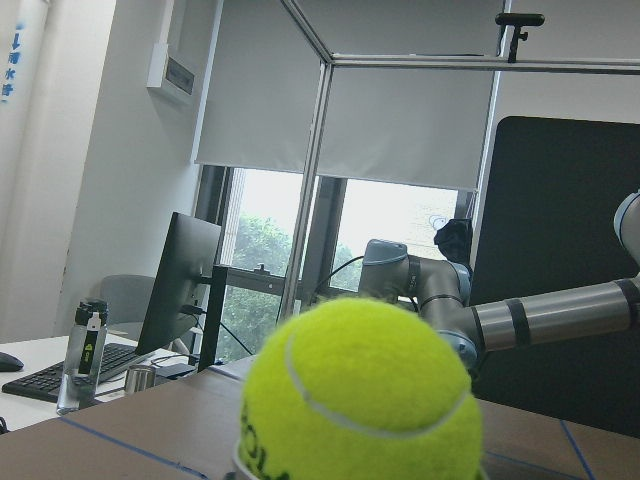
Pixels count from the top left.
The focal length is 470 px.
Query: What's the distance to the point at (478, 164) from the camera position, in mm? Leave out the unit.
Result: 2436
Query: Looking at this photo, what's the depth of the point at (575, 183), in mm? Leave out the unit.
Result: 2130
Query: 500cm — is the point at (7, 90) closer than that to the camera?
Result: yep
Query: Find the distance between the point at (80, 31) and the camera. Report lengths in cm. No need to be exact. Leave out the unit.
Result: 225
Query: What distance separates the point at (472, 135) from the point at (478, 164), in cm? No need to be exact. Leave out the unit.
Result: 16
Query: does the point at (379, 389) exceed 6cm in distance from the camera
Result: yep
